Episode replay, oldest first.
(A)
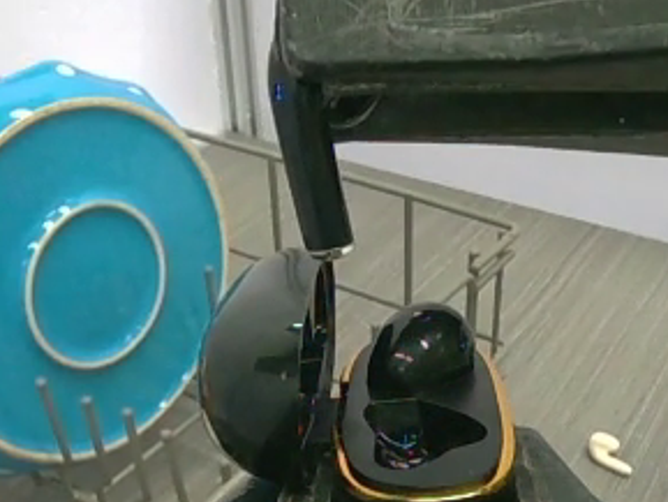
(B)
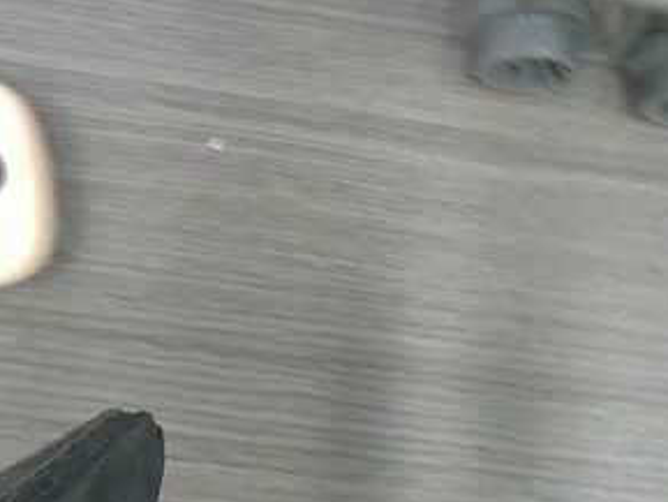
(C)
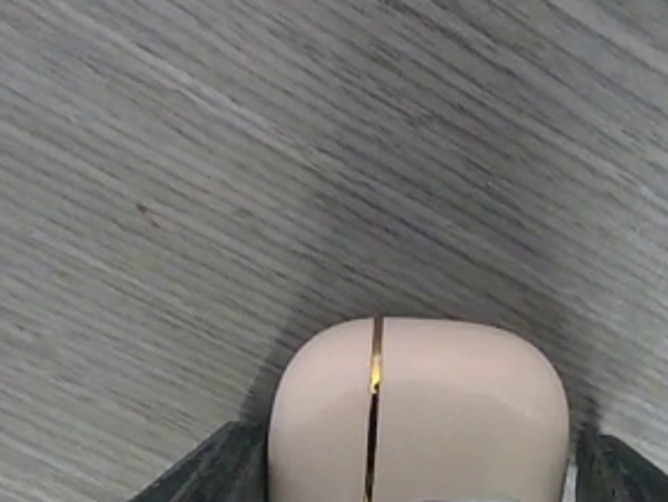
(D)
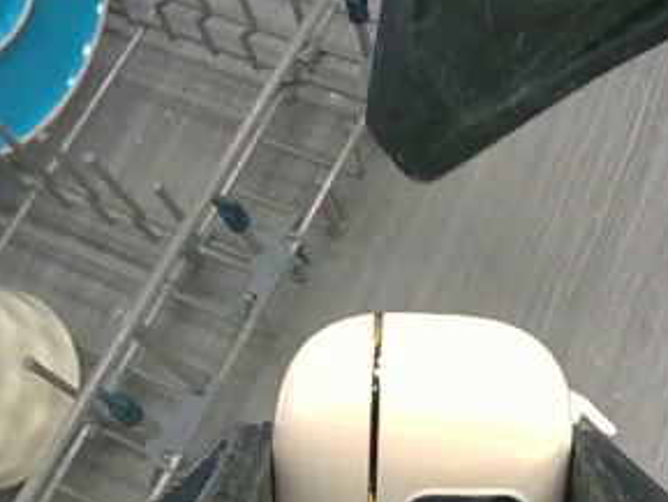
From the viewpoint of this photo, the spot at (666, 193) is 44.3 cm away.
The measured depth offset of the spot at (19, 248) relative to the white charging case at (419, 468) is 36.4 cm.
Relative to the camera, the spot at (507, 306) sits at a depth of 43.1 cm.
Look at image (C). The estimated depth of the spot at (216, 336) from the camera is 14.5 cm.
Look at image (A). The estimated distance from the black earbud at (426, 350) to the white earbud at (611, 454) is 42.9 cm.
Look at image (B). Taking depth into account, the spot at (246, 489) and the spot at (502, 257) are 9.5 cm apart.
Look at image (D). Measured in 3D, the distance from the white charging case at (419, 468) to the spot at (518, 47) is 5.7 cm.
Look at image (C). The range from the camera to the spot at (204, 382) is 14.8 cm.
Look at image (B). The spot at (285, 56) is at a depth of 26.0 cm.
